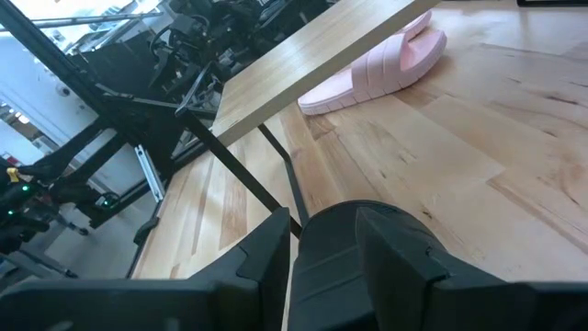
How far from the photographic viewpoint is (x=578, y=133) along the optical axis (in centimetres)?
23.0

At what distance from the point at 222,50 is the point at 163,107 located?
20.4cm

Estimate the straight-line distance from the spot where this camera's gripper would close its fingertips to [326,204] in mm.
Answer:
233

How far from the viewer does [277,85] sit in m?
0.24

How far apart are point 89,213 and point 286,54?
0.75 metres

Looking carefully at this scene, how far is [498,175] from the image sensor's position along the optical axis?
24.3cm

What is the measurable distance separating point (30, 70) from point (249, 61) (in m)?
4.06

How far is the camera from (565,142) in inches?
9.09

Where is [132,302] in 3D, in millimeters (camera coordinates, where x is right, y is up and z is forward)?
(-19, -16, 35)

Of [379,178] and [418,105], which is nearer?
[379,178]

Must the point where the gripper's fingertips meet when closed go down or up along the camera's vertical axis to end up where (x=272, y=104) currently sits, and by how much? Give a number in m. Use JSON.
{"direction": "up", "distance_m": 0.067}

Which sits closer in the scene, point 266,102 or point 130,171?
point 266,102

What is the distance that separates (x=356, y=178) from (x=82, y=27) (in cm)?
470.0

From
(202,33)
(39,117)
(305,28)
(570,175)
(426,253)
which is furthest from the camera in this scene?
(39,117)

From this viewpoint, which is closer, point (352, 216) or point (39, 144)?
point (352, 216)

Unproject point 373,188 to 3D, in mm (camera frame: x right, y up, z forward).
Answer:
(85, -23, 314)

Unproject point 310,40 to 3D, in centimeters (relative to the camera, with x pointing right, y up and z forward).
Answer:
(1.8, 12.7, 29.8)

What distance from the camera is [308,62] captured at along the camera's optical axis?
0.24m

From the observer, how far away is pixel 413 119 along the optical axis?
1.194ft

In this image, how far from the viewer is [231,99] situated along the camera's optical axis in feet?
1.02

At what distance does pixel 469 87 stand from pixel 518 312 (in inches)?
14.72

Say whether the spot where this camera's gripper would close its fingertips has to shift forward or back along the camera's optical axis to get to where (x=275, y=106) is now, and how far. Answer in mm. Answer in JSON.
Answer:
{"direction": "forward", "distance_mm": 121}

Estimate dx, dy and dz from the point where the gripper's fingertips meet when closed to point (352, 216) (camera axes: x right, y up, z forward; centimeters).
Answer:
(3.7, -2.1, 13.2)

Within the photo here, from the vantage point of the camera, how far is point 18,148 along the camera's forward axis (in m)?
3.47

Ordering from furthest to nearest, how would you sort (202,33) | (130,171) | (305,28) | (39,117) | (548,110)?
(39,117)
(130,171)
(202,33)
(305,28)
(548,110)

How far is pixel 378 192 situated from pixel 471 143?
0.328 ft

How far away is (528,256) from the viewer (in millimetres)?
189
